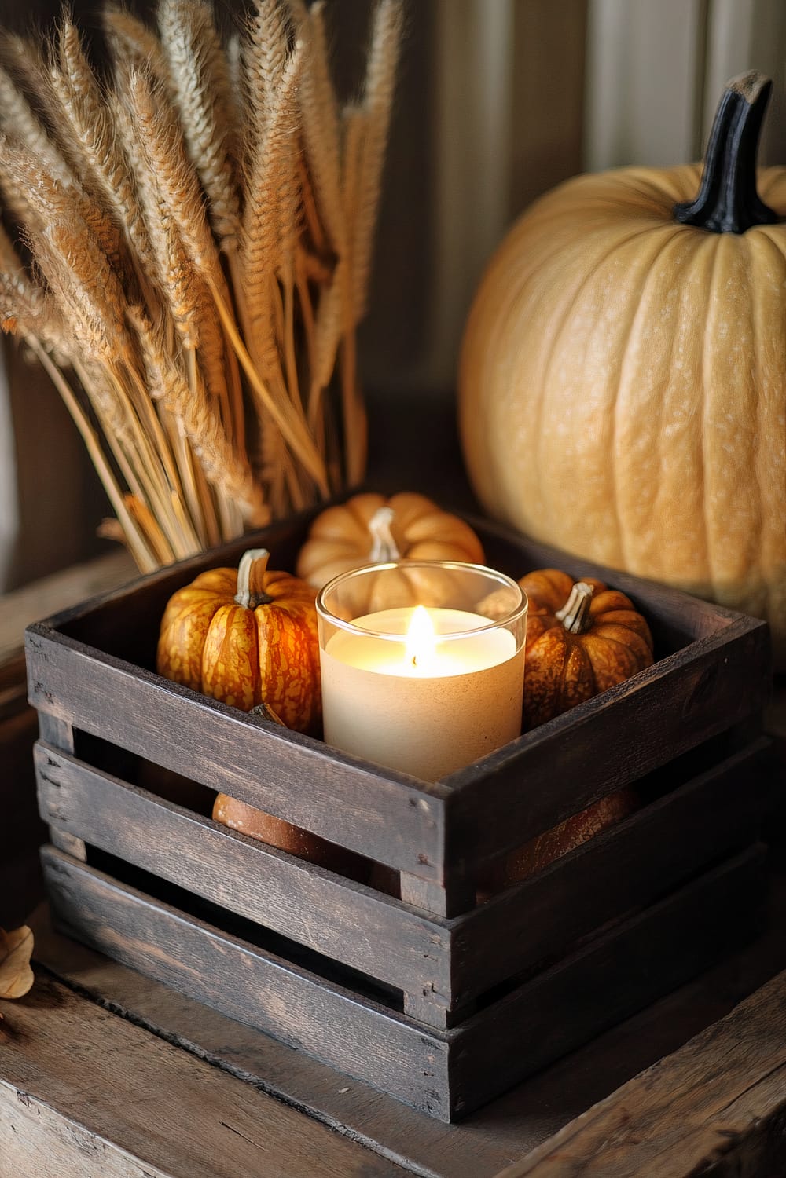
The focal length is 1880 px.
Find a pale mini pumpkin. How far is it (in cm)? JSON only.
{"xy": [384, 546], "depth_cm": 90.1}
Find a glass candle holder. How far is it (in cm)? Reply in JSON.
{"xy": [420, 664], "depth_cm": 79.1}
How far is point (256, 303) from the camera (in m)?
0.887
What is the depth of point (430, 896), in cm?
73.1
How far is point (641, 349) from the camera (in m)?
0.896
